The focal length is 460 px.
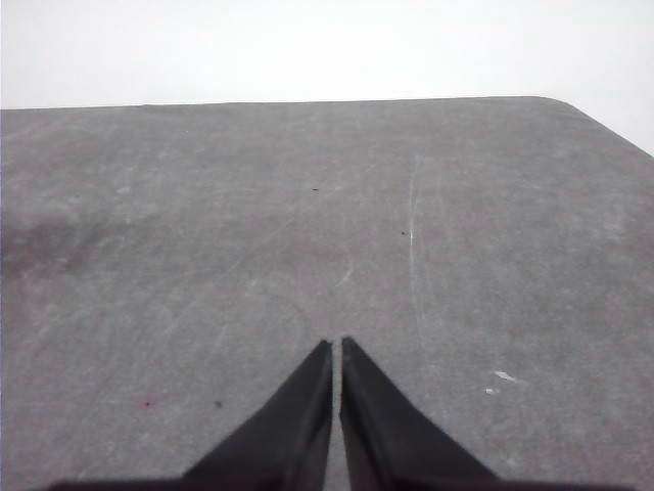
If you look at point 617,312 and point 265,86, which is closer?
point 617,312

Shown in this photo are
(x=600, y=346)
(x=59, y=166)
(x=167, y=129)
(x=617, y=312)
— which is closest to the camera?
(x=600, y=346)

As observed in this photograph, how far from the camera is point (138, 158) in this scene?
1.722 feet

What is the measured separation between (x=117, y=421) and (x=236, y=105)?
54.4cm

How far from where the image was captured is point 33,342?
0.28 metres

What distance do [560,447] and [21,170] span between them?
55.3cm

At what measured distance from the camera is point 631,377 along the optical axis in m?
0.26

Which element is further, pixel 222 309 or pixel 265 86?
pixel 265 86

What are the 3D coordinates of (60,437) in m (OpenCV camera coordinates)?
(-0.137, 0.096, 0.230)

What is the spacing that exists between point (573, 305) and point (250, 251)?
0.24 meters

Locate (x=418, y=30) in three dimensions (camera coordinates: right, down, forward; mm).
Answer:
(117, -304, 659)

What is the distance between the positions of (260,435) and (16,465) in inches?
8.22

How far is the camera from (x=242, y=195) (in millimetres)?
448

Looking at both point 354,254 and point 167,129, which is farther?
point 167,129

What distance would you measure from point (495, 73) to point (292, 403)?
715 mm

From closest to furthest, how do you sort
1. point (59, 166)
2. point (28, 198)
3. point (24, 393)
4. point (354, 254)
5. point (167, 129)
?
point (24, 393) → point (354, 254) → point (28, 198) → point (59, 166) → point (167, 129)

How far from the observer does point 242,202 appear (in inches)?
17.23

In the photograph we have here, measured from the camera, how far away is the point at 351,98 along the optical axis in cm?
70.9

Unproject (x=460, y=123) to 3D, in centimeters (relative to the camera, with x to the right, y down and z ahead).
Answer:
(16.7, -16.2, 62.0)

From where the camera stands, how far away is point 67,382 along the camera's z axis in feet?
0.85

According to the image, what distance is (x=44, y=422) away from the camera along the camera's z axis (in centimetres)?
23.7

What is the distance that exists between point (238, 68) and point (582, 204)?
19.59 inches

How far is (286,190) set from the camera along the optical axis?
45.6 centimetres
